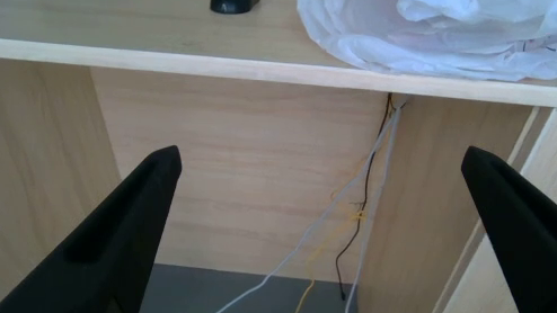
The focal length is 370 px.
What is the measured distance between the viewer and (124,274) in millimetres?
87

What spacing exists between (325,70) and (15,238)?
659mm

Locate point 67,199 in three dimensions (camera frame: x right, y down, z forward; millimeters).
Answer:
(-448, 93, 789)

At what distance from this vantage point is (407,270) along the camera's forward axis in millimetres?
634

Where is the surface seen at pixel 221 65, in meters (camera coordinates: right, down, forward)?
(-0.044, -0.070, 0.289)

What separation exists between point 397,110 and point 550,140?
435mm

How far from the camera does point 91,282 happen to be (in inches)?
2.97

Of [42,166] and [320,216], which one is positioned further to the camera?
[320,216]

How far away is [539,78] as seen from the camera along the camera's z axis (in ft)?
0.953

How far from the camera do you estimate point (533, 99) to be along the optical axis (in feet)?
0.958

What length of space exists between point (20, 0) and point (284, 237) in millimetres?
811

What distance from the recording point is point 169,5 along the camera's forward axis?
0.440 meters

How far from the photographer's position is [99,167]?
2.934 ft

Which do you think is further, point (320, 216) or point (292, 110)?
point (320, 216)

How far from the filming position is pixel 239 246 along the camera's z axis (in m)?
1.105

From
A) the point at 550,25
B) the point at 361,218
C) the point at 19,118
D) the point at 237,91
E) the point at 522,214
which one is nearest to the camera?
the point at 522,214

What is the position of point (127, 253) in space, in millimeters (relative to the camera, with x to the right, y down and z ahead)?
(-36, 24, 89)

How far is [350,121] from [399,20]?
0.546m

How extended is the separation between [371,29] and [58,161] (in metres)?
0.705

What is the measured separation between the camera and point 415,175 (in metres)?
0.632

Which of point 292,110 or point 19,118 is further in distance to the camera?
point 292,110

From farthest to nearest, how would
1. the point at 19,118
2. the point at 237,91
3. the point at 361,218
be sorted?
the point at 361,218
the point at 237,91
the point at 19,118

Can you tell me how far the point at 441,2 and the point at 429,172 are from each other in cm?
37.2
